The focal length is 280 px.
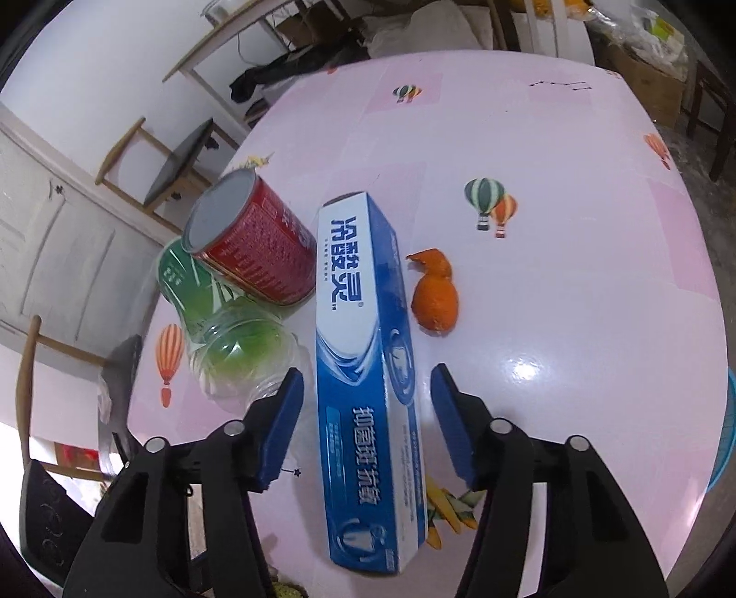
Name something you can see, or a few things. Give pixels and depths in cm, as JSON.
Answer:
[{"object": "blue toothpaste box", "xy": [364, 359], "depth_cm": 12.7}]

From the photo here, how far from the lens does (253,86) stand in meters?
0.779

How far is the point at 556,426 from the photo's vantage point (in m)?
0.118

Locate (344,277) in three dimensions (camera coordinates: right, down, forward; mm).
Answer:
(-11, -14, 148)

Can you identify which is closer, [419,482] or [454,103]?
[419,482]

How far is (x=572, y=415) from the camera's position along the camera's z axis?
116mm

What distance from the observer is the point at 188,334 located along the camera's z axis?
0.552 ft

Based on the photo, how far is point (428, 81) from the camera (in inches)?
11.08

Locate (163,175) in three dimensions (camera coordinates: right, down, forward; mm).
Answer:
(-883, -566, 915)

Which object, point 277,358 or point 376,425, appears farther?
point 277,358

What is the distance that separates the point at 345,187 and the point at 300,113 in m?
0.248

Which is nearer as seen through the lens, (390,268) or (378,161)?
(390,268)

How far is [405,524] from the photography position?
98 millimetres

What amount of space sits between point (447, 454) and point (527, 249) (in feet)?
0.446

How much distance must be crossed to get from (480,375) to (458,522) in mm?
88

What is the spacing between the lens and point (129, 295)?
3.903 feet

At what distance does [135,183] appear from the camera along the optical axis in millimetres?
924

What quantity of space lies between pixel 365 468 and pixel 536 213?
0.189 meters
